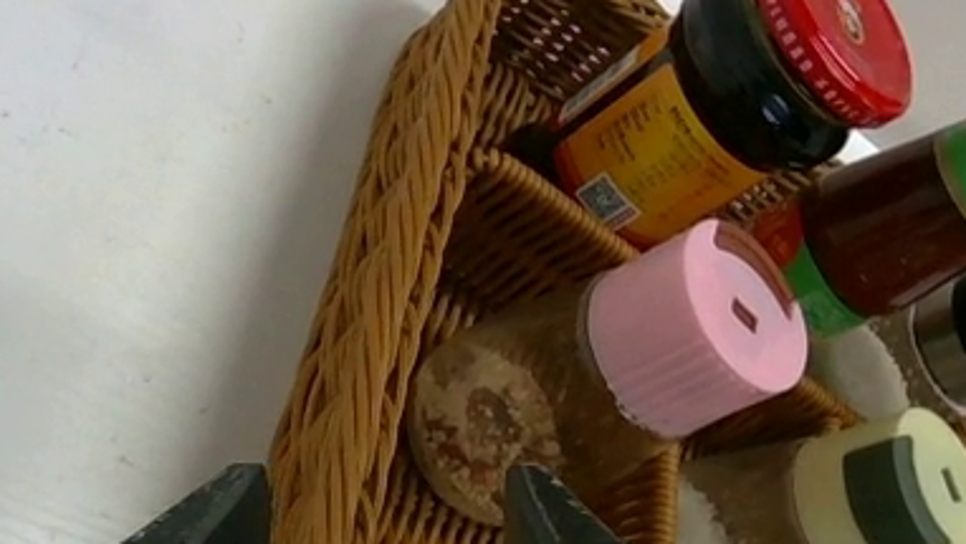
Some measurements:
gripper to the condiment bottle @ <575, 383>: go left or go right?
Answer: right
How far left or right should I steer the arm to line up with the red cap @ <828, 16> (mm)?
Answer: right by 118 millimetres
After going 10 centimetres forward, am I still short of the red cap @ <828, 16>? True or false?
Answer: true
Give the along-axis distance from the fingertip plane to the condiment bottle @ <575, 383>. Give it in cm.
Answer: 8.0 centimetres
